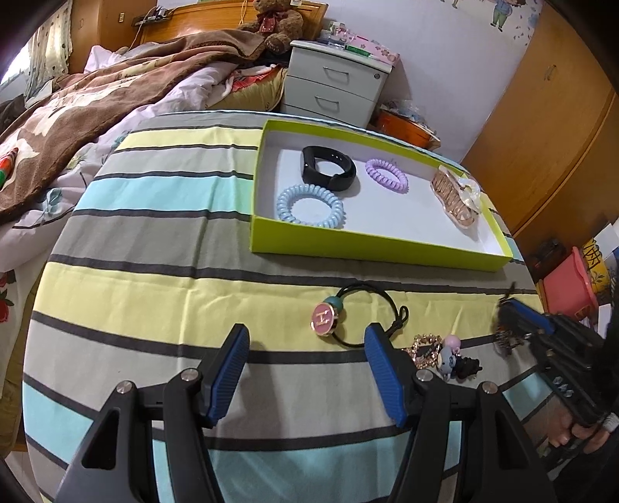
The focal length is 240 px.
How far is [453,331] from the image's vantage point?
0.536 feet

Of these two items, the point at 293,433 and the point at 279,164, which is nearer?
the point at 293,433

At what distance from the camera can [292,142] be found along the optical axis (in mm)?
233

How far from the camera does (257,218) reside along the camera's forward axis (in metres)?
0.133

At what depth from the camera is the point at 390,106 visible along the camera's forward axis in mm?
1006

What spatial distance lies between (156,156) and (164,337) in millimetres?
193

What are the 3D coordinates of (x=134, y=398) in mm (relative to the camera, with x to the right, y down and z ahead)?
(-59, 46, 57)

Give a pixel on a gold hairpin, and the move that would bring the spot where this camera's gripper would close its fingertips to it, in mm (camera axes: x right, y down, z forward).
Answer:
[426,348], offset (87, 25, 18)

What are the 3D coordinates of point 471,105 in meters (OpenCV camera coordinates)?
(0.922, -0.899, 0.853)

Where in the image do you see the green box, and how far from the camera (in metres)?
(371, 248), 0.160 metres

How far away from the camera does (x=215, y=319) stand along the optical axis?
5.13 inches

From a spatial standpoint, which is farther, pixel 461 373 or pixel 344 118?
pixel 344 118

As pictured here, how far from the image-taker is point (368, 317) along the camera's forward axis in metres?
0.154

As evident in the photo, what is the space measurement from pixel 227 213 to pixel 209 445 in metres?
0.159

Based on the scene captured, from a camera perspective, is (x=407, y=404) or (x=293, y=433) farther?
(x=293, y=433)

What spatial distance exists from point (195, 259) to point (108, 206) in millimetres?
112

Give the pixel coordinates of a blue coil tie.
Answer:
(310,205)

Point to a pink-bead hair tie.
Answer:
(451,356)

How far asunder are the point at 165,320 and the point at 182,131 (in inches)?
9.21

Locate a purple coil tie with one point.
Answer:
[387,176]

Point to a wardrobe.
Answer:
(542, 116)

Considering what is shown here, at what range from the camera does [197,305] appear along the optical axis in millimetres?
132

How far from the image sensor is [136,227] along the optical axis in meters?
0.149
